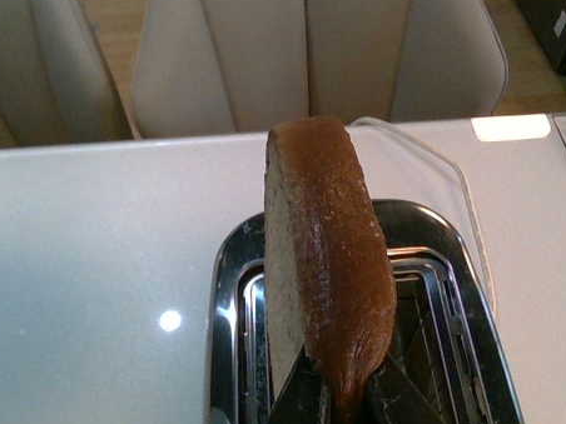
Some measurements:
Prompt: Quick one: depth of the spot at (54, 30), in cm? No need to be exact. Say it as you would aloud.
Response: Sixty-eight centimetres

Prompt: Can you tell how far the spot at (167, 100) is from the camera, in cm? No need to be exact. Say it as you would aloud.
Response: Sixty-five centimetres

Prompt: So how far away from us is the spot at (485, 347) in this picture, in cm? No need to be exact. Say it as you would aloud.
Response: Twenty-five centimetres

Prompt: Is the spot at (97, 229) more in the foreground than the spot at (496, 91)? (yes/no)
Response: Yes

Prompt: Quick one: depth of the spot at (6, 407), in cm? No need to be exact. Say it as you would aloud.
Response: Forty-four centimetres

